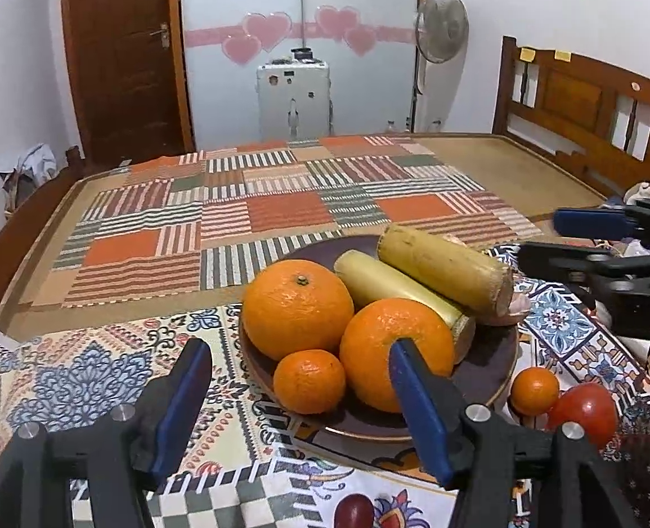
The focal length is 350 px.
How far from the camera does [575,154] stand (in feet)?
3.603

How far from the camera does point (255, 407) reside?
20.0 cm

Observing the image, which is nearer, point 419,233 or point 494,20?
point 419,233

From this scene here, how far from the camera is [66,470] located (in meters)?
0.052

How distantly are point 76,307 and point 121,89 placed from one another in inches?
88.41

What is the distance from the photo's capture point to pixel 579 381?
20.0cm

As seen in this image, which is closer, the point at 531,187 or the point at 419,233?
the point at 419,233

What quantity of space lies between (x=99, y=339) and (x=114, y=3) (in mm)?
2659

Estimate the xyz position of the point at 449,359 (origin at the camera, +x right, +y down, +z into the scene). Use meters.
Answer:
(0.067, 0.051, 0.171)

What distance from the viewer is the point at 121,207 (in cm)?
82.5

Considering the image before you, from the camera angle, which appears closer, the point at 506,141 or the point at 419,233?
the point at 419,233

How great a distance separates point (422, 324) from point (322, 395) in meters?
0.062

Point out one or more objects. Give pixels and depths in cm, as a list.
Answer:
- dark round plate (487, 372): 19.6 cm

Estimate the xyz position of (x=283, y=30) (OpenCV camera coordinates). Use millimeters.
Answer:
(-219, -1337, 1652)

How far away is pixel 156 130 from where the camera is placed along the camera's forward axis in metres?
2.237

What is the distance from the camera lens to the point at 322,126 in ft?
5.487

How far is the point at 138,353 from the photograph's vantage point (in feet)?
0.754

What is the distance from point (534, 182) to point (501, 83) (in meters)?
0.707
